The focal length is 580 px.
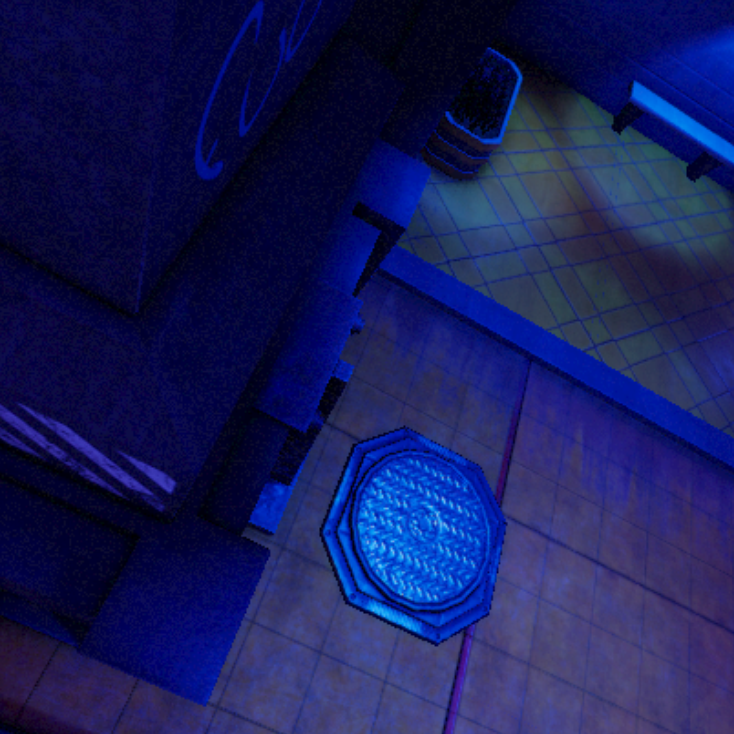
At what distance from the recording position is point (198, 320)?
2.09m

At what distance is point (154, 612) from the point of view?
2.75 metres

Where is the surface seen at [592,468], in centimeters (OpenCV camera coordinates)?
(292, 130, 771)

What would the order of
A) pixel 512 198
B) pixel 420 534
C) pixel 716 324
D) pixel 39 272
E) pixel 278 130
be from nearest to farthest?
pixel 39 272 < pixel 278 130 < pixel 420 534 < pixel 512 198 < pixel 716 324

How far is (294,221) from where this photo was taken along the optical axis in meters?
2.59

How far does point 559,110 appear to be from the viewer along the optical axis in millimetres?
10795

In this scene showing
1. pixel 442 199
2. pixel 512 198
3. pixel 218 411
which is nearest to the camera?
pixel 218 411

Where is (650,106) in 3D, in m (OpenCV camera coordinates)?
(5.19, -4.78, 10.64)

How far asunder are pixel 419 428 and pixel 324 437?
1.20 m

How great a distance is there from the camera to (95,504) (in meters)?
2.83

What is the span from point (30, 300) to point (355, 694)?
4975 millimetres

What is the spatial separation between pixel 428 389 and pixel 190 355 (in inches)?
209

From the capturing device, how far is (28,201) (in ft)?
4.90

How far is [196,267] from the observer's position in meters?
2.09

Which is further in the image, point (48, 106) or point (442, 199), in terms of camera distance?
point (442, 199)

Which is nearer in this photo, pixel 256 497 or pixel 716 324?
pixel 256 497

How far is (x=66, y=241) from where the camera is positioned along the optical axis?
1590mm

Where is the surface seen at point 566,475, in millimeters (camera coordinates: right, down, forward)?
(2518, 1357, 7497)

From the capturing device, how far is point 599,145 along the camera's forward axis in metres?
10.8

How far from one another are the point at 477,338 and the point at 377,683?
4265 mm

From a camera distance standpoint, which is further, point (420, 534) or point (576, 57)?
point (576, 57)

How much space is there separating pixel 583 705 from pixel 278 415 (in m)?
5.15

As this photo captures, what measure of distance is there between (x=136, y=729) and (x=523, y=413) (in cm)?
534
